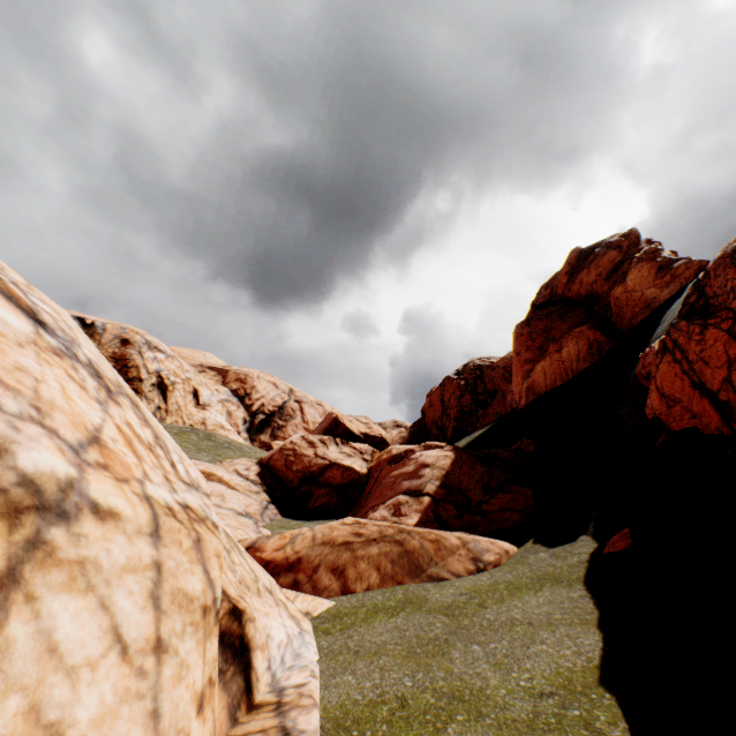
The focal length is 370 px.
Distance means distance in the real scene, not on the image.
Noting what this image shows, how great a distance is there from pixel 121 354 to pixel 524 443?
4238 cm

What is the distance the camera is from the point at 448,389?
46.7m

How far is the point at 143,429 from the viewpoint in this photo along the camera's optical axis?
4036mm

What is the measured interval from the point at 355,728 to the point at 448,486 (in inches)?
422

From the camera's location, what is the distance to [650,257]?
18833mm

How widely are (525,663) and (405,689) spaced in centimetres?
184

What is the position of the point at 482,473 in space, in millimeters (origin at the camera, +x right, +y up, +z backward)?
(4721, -4379, -15214)

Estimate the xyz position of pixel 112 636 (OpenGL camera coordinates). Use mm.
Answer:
(-1627, -1710, -2343)

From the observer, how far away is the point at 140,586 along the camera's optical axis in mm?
2678

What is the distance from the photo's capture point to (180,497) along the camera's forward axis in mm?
3776

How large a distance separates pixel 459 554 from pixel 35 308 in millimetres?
9488

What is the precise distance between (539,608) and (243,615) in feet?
17.4

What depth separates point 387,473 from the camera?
58.0 ft

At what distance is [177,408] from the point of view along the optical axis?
4663 centimetres

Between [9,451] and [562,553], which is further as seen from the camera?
[562,553]

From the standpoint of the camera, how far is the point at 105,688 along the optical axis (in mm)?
2191

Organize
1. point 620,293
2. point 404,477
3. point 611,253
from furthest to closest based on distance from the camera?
point 611,253 > point 620,293 > point 404,477

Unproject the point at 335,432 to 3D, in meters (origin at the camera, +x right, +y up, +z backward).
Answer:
(-2.15, -4.20, -23.98)

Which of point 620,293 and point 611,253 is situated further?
point 611,253

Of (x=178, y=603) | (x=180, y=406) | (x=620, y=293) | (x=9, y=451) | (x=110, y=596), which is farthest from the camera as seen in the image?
(x=180, y=406)

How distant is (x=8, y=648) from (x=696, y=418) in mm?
11842

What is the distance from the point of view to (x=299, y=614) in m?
7.10

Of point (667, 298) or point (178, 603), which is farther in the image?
point (667, 298)
